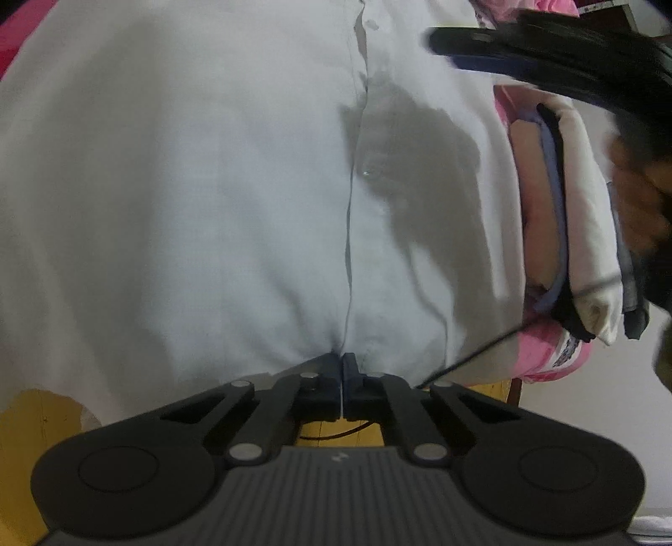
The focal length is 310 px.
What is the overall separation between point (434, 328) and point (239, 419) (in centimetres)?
14.6

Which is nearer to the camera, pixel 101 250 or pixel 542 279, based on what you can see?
pixel 101 250

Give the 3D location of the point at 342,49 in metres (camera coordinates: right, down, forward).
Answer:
(0.003, -0.164, 0.174)

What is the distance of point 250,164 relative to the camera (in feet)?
0.445

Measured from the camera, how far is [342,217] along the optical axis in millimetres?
158

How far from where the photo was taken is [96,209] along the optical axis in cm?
9.4

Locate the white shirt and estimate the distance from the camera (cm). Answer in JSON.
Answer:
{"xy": [210, 189], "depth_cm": 12.4}

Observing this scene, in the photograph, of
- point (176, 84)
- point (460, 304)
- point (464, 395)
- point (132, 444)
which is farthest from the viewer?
point (460, 304)

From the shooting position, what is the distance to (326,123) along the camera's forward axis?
163mm

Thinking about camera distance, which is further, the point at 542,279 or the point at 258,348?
the point at 542,279

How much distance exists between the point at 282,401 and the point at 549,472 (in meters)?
0.071

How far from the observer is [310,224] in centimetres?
15.2

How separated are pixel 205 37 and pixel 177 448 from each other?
18.2 cm

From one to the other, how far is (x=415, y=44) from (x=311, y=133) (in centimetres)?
17.1

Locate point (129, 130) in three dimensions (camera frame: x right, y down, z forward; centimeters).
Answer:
(-8.9, -6.6, 9.9)

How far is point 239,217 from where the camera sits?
132 millimetres

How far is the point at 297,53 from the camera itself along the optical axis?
0.152 meters

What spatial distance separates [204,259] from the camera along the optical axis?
12.3cm
